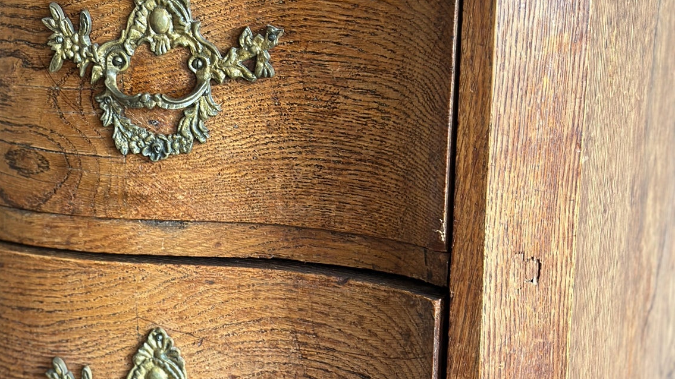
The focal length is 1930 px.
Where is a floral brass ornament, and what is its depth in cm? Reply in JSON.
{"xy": [159, 37], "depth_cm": 105.5}
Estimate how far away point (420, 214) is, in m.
1.026
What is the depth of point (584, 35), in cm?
99.7
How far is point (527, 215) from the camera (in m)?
1.006
